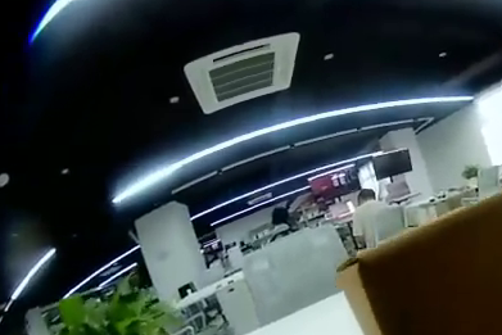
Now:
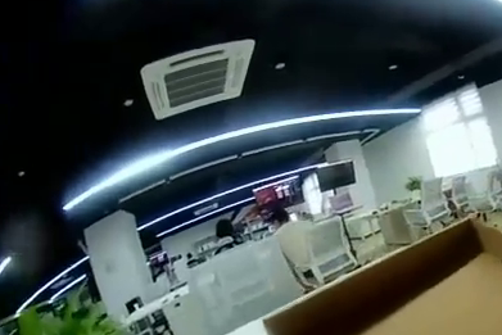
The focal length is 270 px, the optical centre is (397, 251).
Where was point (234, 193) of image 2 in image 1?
[288, 182]
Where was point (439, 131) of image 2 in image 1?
[494, 119]
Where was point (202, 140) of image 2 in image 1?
[252, 132]
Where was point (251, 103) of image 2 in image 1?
[300, 95]
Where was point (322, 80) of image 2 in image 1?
[372, 69]
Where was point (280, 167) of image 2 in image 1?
[334, 156]
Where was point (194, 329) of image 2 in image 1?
[248, 313]
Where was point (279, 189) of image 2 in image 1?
[334, 177]
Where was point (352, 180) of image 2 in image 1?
[408, 168]
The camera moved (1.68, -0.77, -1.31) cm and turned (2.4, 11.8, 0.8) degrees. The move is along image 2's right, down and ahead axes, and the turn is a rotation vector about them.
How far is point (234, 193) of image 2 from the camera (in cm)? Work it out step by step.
Same point in image 1: (288, 182)
Lens distortion: too large to triangulate
Estimated depth ≈ 486.4 cm
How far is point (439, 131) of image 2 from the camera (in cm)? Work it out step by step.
Same point in image 1: (494, 119)
Lens distortion: too large to triangulate
Estimated depth ≈ 508.6 cm
